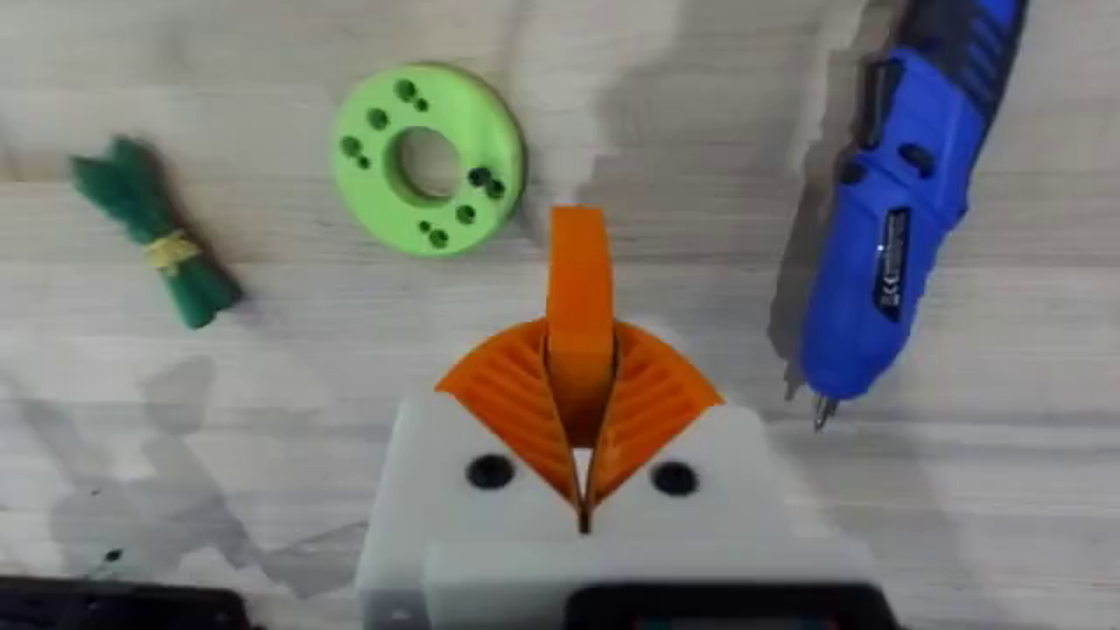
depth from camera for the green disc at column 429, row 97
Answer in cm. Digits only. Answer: 28.6
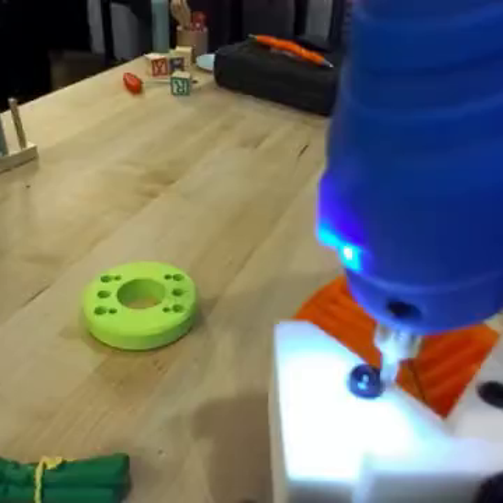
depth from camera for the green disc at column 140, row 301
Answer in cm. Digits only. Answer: 41.5
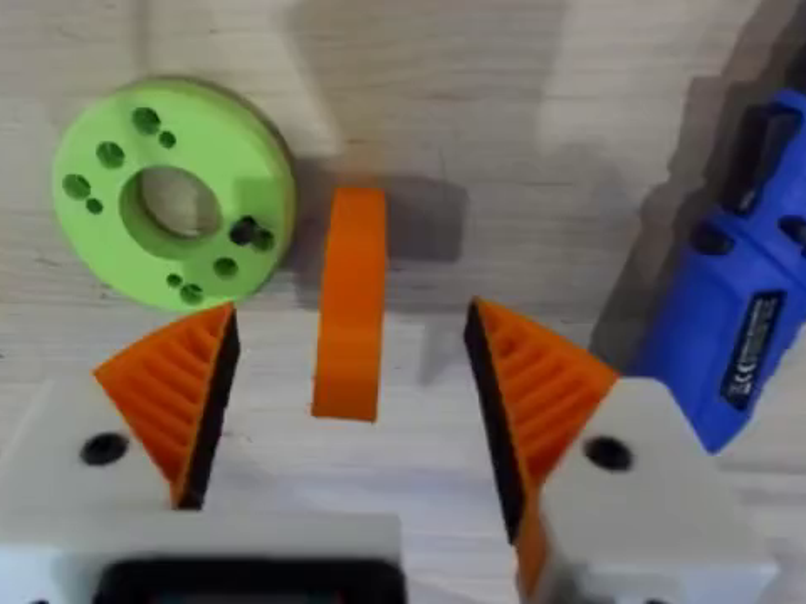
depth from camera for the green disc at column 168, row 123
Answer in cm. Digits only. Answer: 20.9
